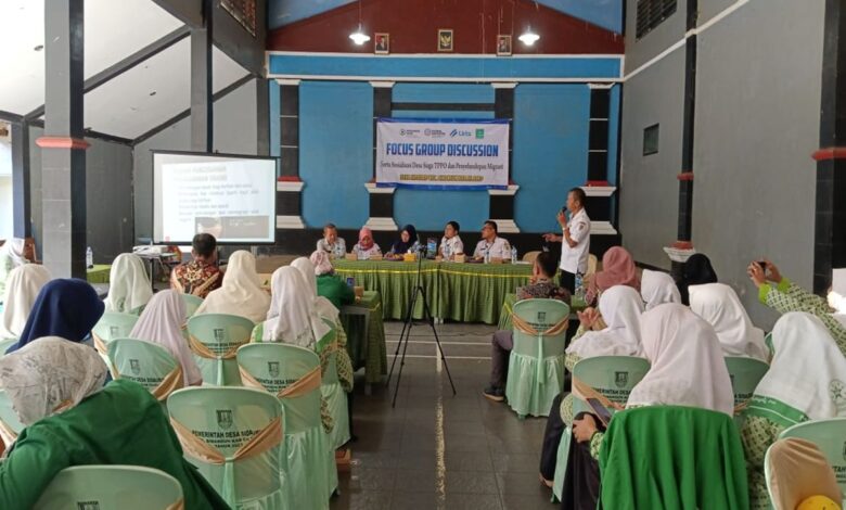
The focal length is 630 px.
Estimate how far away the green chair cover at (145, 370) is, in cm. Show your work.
Edges: (107, 345), (183, 387)
Real span ~ 36.4 cm
Span in the image = sqrt((183 - 107)**2 + (387 - 345)**2) = 87 px
Depth = focal length * real span / span in the image = 630 * 36.4 / 87 = 263.6 cm
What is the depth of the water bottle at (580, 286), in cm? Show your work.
Edges: (580, 272), (579, 297)
Real span ~ 21.9 cm
Span in the image = sqrt((580 - 579)**2 + (297 - 272)**2) = 25 px
Depth = focal length * real span / span in the image = 630 * 21.9 / 25 = 551.9 cm
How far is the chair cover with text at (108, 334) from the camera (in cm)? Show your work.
Edges: (137, 315), (106, 361)
Real span ~ 30.7 cm
Span in the image = sqrt((137 - 106)**2 + (361 - 315)**2) = 55 px
Depth = focal length * real span / span in the image = 630 * 30.7 / 55 = 351.7 cm
